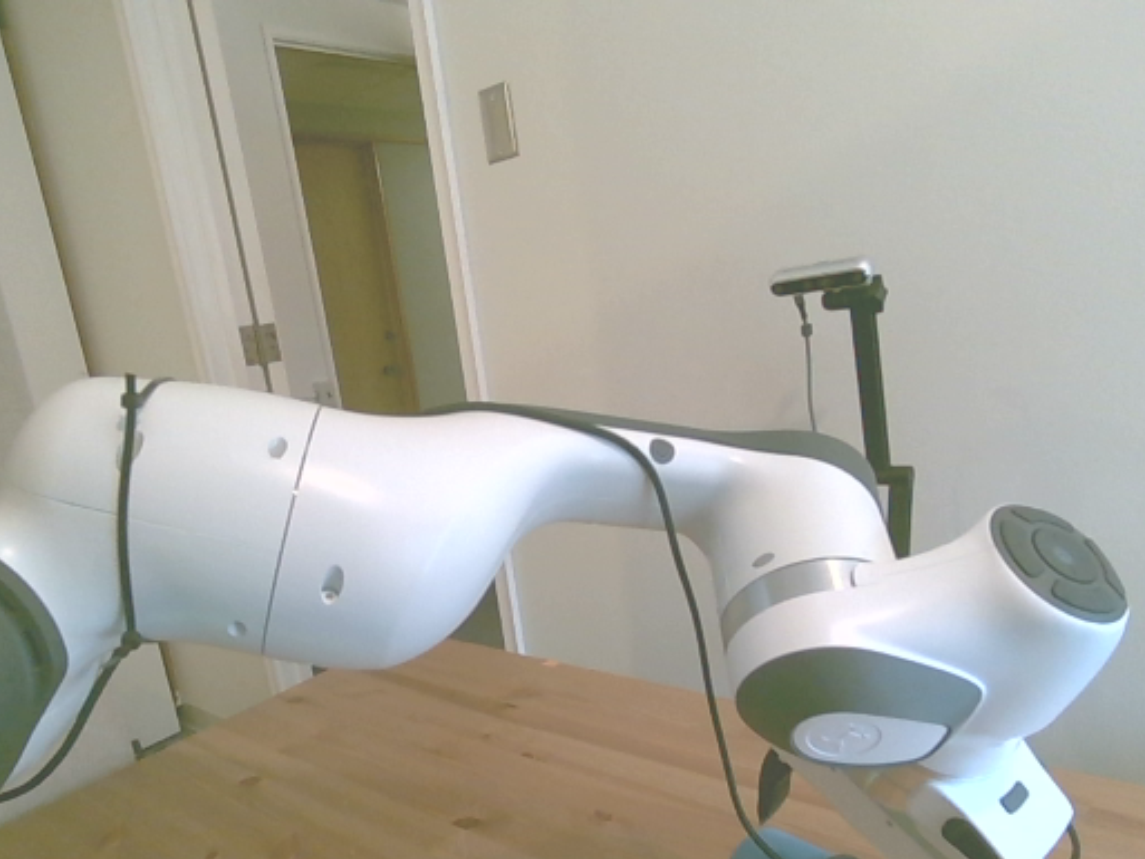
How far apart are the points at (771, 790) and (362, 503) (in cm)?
42.9
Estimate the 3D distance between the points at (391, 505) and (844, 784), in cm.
37.1
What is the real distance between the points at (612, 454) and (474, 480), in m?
0.10
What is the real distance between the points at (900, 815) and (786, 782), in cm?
9.6
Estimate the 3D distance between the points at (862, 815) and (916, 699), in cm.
19.9
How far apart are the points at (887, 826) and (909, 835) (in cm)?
1.5
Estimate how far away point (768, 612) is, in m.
0.41
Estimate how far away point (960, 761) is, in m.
0.45
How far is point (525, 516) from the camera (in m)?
0.40
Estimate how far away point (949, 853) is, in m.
0.51
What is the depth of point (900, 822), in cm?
52.9
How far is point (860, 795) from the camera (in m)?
0.55
